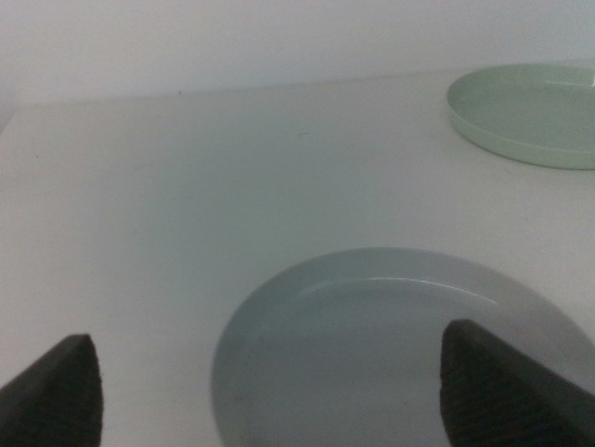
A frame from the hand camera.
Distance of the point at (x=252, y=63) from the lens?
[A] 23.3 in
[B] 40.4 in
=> A
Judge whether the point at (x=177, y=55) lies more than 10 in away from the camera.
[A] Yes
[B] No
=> A
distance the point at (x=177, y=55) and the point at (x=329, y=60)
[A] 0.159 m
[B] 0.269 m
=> A
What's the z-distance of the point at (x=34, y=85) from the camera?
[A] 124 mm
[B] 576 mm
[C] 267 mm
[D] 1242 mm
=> B
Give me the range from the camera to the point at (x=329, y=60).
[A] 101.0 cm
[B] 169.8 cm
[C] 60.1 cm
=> C
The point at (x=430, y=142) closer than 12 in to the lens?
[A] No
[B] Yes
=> A
